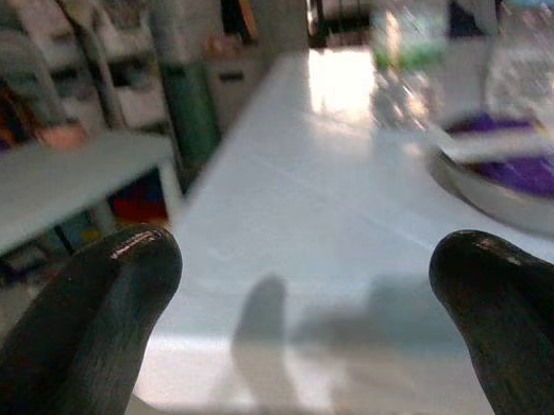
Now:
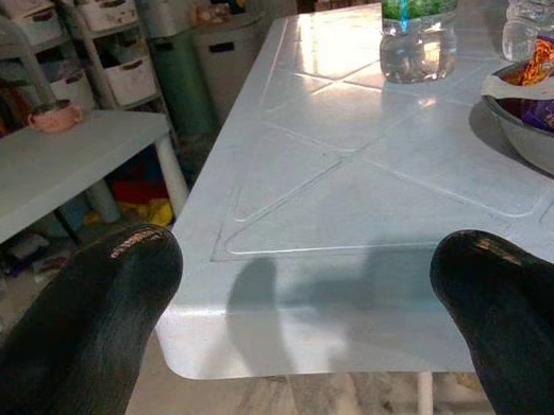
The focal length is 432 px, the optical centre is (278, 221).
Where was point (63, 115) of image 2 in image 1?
[71, 132]
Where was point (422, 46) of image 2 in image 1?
[410, 96]
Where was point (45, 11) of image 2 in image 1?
[63, 32]
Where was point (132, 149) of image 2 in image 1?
[135, 169]
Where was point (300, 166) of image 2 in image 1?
[282, 204]
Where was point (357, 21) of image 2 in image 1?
[358, 64]
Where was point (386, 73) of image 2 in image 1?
[375, 119]
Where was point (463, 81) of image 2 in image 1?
hidden
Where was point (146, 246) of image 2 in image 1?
on the gripper
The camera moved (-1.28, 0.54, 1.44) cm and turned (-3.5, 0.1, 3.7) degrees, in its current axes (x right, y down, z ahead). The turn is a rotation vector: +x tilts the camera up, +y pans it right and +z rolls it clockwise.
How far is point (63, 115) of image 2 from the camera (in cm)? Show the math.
Same point in image 1: (71, 132)
Lens distortion: small
With the camera's turn undone = (71, 132) rotated by (3.5, -0.1, -3.7) degrees = (61, 118)
Disparity in y = 118 - 115 = 3 px, too small to triangulate
Estimated depth: about 118.7 cm
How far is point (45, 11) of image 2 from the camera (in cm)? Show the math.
Same point in image 1: (63, 32)
Lens distortion: small
With the camera's turn undone = (63, 32) rotated by (3.5, -0.1, -3.7) degrees = (43, 14)
Disparity in y = 14 - 11 = 3 px, too small to triangulate
Estimated depth: about 142.8 cm
